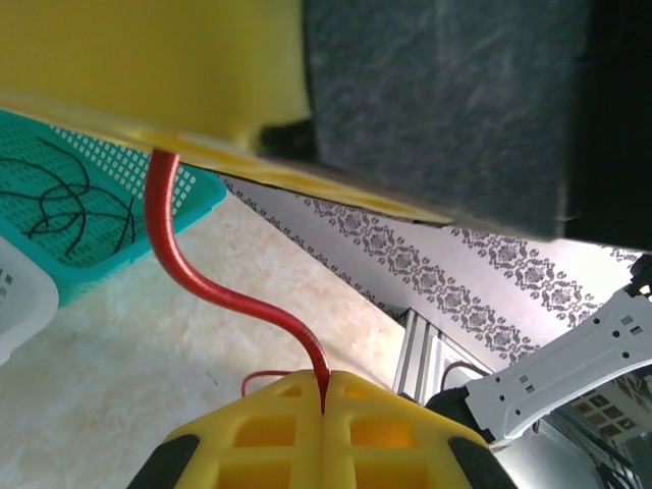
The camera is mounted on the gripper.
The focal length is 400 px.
The surface at (495, 299) appears at a camera distance of 72.3 cm.
The actual distance between the surface at (387, 451) and the surface at (200, 243) is close to 56.2 cm.
The surface at (20, 146) lies at a distance from the surface at (42, 185) of about 7.5 cm.
The Euclidean distance from the surface at (550, 291) to the surface at (236, 341) measures 53.7 cm.
Given the surface at (200, 243) and the surface at (387, 451), the farther one from the lens is the surface at (200, 243).
